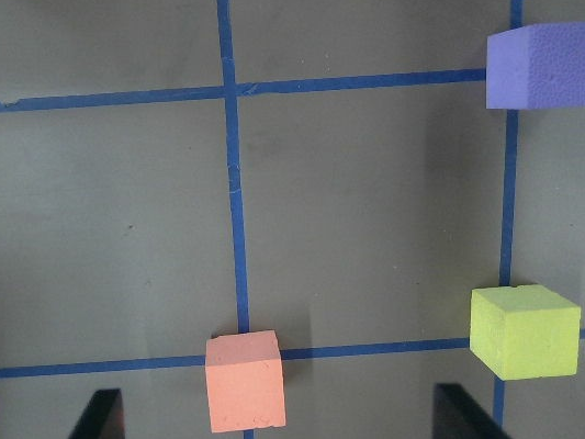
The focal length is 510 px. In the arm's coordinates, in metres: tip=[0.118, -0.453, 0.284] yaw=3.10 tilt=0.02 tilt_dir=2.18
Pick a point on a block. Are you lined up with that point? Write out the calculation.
Block: pixel (524, 335)
Where the gripper would land: (247, 237)
Error right in the image ≈ 0.217 m
Error up in the image ≈ -0.074 m
Image right, in the arm's axes = (cos(yaw), sin(yaw)) = (cos(3.10), sin(3.10)) = (-0.999, 0.042)
Image up, in the arm's axes = (-sin(yaw), cos(yaw)) = (-0.042, -0.999)
Move = error right × image right + error up × image up = 0.217 × (-0.999, 0.042) + (-0.074) × (-0.042, -0.999) = (-0.214, 0.083) m
Goal = tip + move = (0.118, -0.453) + (-0.214, 0.083) = (-0.096, -0.370) m
Distance to move = √((-0.214)² + 0.083²) = 0.230 m
Lined up (within 0.02 m)? 0.230 ≥ 0.02, so no
